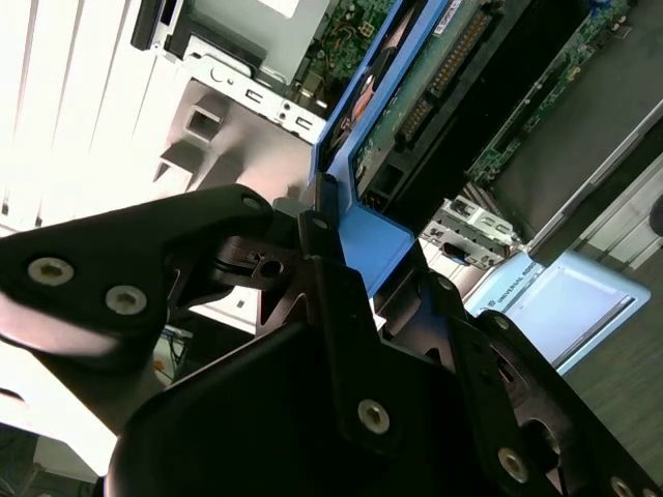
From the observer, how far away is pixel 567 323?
0.570 meters

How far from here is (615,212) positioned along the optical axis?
1.685 feet

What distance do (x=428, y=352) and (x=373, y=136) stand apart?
87 millimetres

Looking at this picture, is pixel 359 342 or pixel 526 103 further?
pixel 526 103

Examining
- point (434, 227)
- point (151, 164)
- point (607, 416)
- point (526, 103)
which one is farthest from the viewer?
point (607, 416)

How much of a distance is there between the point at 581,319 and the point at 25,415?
64.0 cm

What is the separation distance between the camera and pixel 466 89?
0.401 feet

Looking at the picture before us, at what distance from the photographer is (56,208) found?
0.511m

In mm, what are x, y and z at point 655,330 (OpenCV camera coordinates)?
(1399, 365, 1747)

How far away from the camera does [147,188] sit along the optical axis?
0.494 meters

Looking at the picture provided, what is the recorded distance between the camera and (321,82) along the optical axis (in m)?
0.396

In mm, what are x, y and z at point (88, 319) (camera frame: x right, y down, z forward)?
(-37, 11, 62)

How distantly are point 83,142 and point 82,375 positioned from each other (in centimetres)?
49.0

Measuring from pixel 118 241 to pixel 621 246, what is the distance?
62.9cm

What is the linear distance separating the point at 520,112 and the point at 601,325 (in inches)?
13.53

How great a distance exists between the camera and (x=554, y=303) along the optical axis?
0.549 m

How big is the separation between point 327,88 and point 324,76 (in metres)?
0.017

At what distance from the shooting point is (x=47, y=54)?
41.8cm

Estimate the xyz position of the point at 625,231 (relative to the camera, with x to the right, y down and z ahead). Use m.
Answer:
(0.383, -0.019, 0.528)

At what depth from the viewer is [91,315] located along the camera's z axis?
0.206 feet

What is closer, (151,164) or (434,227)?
(434,227)

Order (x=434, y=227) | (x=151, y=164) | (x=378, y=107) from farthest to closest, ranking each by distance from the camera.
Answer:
(x=151, y=164), (x=434, y=227), (x=378, y=107)

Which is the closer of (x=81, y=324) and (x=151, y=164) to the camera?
(x=81, y=324)
